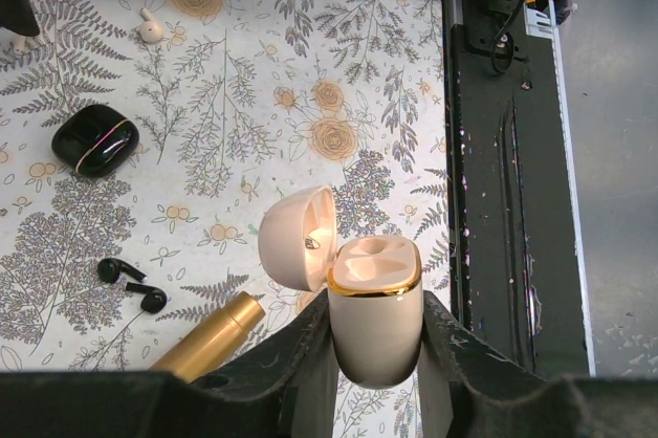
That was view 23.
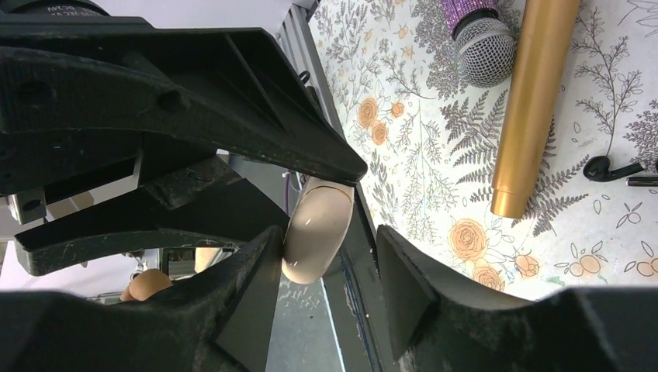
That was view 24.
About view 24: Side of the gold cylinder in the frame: right.
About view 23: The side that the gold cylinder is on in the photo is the left.
